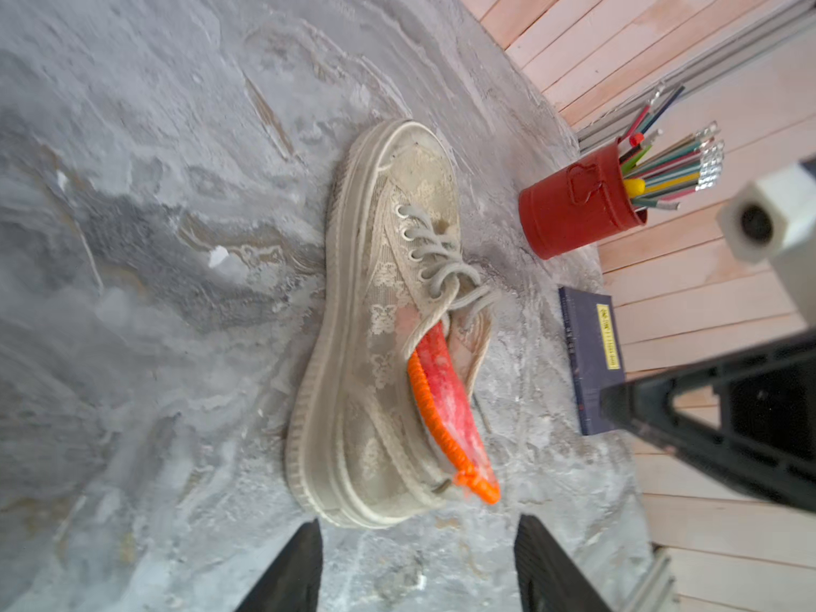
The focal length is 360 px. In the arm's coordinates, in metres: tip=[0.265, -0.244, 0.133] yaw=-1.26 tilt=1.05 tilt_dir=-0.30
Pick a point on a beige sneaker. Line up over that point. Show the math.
Beige sneaker: at (370, 472)
Where the gripper would land: (248, 499)
Error right in the picture ≈ 0.033 m
Error up in the picture ≈ 0.011 m
Picture right, in the arm's axes = (cos(yaw), sin(yaw)) = (cos(-1.26), sin(-1.26)) = (0.306, -0.952)
Picture up, in the arm's axes = (-sin(yaw), cos(yaw)) = (0.952, 0.306)
Move = error right · picture right + error up · picture up = 0.033 · (0.306, -0.952) + 0.011 · (0.952, 0.306) = (0.021, -0.028) m
Goal = tip + move = (0.265, -0.244) + (0.021, -0.028) = (0.286, -0.272) m
Distance to move = √(0.021² + (-0.028)²) = 0.035 m
Lined up to begin with (within 0.02 m)? 0.035 ≥ 0.02, so no
